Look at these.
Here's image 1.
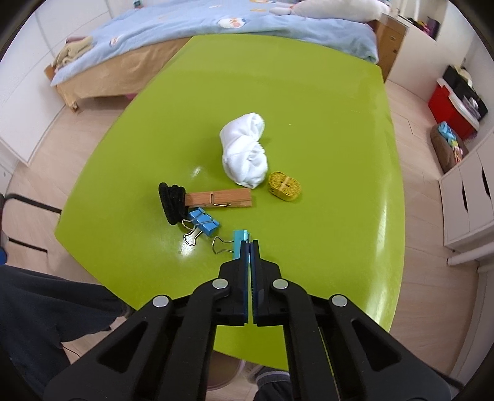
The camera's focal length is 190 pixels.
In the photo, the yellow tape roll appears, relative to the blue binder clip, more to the right.
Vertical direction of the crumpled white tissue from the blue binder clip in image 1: up
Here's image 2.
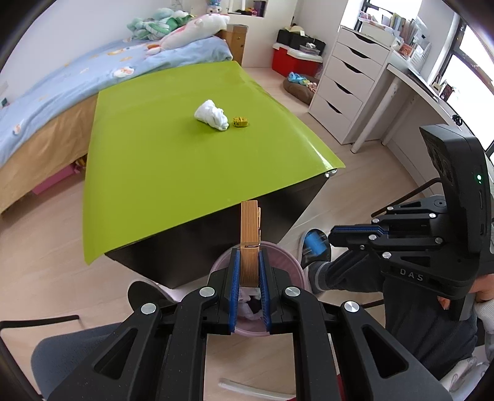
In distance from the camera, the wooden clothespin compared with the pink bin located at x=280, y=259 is closer.
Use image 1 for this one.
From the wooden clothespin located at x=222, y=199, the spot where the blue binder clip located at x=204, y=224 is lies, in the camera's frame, 1.6 centimetres to the left, 2.1 centimetres down and 0.5 centimetres back.
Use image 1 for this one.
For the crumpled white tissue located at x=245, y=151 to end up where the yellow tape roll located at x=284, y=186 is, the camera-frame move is 3.4 centimetres to the right, 2.9 centimetres down and 1.2 centimetres forward.
